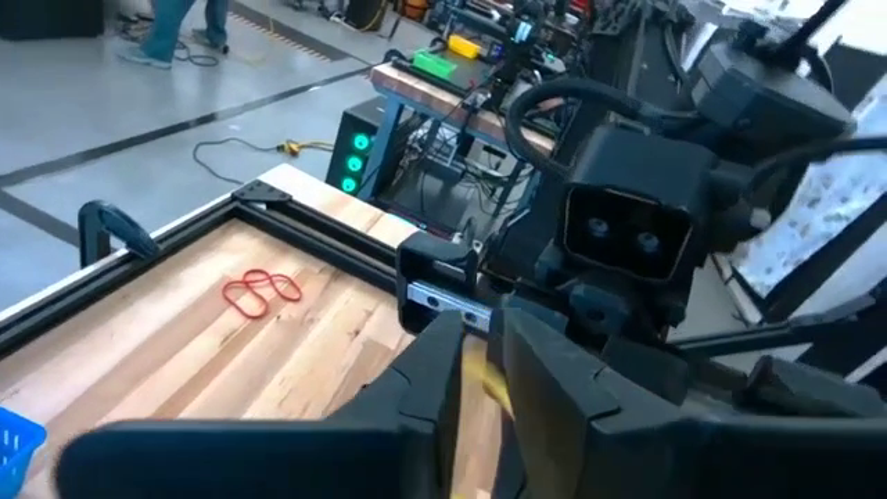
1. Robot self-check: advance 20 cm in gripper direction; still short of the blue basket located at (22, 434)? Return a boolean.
false
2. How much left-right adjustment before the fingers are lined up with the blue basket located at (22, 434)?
27.8 cm to the left, roughly.
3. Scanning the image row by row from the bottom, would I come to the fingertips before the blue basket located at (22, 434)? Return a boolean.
False.
